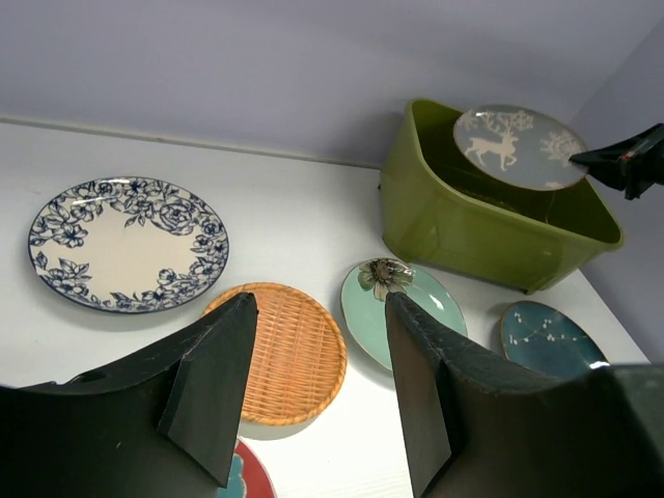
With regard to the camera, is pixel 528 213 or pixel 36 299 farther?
pixel 528 213

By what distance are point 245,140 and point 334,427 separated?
1.636ft

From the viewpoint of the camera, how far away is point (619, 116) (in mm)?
806

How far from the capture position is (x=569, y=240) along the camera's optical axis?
58.7cm

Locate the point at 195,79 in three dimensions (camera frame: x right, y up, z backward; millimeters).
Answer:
(-208, 262, -602)

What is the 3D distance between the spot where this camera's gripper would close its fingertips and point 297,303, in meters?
0.370

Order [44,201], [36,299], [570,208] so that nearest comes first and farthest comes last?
[36,299], [44,201], [570,208]

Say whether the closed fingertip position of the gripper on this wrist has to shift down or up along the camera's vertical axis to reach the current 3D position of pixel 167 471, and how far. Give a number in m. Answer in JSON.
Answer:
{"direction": "down", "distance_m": 0.024}

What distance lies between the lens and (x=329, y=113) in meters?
0.715

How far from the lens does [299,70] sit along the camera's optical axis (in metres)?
0.638

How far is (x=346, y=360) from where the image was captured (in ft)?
1.583

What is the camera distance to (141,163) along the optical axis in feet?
1.935

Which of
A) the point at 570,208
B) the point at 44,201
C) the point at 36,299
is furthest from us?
the point at 570,208

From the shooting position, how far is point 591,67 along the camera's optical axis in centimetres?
79.8

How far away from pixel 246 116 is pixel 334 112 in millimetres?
154

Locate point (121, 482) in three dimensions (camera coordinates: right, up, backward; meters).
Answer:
(-0.034, -0.036, -0.064)

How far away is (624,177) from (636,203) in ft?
0.930

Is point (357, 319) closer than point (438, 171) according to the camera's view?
Yes

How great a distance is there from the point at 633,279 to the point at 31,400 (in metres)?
0.967

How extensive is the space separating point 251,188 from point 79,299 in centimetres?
30.7

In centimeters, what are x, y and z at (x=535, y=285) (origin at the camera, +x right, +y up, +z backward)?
(34.8, -5.3, -69.8)

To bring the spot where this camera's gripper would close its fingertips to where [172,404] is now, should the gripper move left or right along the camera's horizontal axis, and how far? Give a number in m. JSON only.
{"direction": "left", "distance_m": 0.025}

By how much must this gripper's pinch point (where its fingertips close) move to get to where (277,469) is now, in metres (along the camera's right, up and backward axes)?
(-0.050, -0.194, -0.246)

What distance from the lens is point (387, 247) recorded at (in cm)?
67.0

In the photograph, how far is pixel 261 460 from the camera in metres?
0.396

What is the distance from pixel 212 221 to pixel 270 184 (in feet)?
0.500
